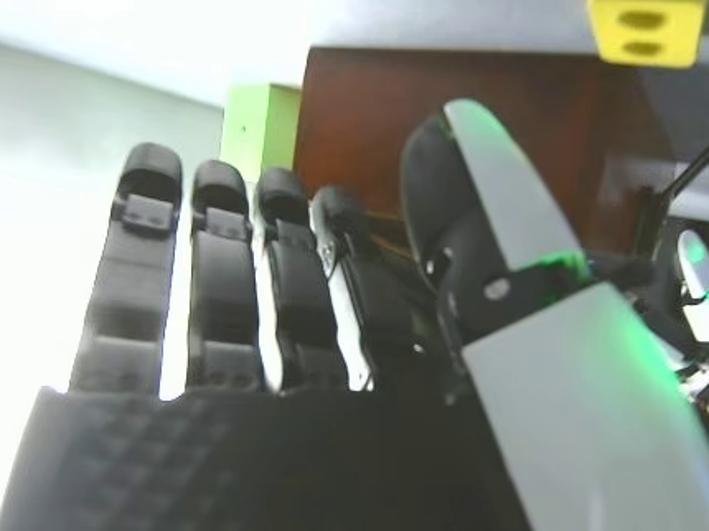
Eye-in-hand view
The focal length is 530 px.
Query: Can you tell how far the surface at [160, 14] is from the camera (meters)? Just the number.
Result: 0.23
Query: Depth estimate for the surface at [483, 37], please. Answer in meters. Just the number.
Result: 0.18
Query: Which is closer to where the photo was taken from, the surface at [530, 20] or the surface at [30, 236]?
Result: surface at [530, 20]
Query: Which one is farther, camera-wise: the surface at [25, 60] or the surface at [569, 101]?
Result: surface at [25, 60]
